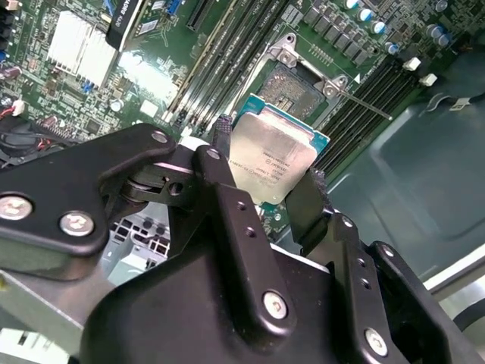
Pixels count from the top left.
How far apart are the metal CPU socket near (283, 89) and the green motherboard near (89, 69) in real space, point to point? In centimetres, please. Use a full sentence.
The distance separating the metal CPU socket near (283, 89) and the green motherboard near (89, 69) is roughly 16.0 cm.
